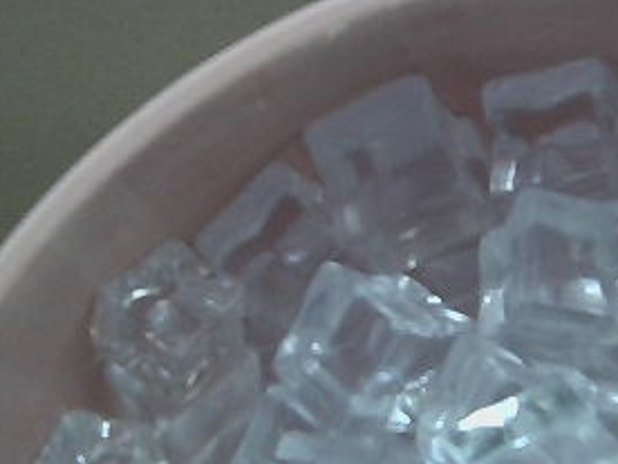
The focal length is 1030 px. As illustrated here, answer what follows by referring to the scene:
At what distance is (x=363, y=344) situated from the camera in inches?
6.71

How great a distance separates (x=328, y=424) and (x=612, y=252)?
0.06m

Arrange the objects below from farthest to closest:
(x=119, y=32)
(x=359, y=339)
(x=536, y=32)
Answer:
(x=119, y=32)
(x=359, y=339)
(x=536, y=32)

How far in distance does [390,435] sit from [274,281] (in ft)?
0.10

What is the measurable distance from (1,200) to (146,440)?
0.07 meters

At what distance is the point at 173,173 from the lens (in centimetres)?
14.0

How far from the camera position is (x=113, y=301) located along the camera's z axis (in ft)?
0.55

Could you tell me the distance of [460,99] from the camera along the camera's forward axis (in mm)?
171

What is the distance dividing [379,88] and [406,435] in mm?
57

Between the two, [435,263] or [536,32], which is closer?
[536,32]

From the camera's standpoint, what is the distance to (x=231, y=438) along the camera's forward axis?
0.18 meters

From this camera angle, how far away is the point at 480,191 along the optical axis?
171 millimetres

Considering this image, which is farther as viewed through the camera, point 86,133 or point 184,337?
point 86,133

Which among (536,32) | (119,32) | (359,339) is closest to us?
(536,32)

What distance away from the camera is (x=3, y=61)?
0.21 m

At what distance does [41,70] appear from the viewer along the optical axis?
0.21 m

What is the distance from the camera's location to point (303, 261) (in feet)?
0.57

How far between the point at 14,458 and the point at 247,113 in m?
0.07

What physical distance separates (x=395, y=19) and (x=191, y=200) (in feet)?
0.17

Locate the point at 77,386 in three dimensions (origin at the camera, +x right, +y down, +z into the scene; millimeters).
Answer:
(-39, 26, 174)

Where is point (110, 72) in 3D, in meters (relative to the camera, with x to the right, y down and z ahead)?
(-0.041, -0.033, 0.214)

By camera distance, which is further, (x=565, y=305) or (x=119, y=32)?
(x=119, y=32)

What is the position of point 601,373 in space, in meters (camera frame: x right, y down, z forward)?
(0.048, 0.023, 0.169)
